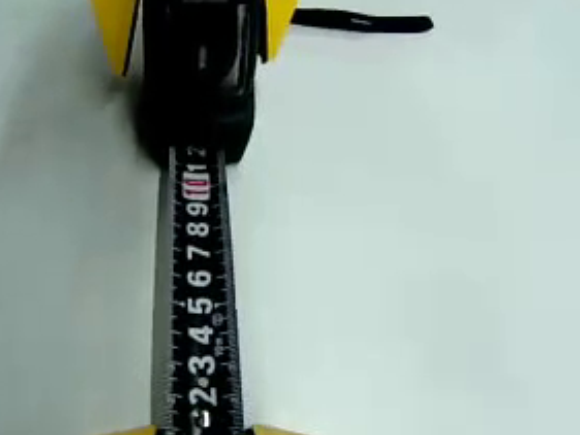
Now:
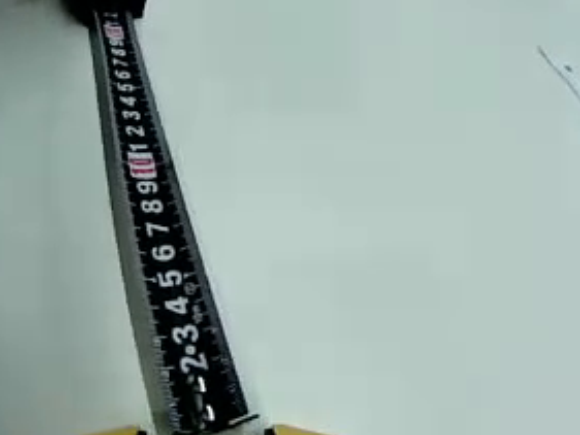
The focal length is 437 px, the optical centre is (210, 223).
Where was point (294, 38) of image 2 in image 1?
[433, 213]
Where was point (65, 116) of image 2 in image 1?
[120, 324]
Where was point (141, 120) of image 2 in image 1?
[220, 369]
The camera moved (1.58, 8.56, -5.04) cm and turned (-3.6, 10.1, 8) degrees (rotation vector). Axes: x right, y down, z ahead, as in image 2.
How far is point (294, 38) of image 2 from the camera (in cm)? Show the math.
Match in image 1: (433, 213)
Lens distortion: too large to triangulate
Depth by eye ≈ 24.8 cm
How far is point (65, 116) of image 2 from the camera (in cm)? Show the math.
Match in image 1: (120, 324)
Lens distortion: too large to triangulate
Depth by eye ≈ 19.9 cm
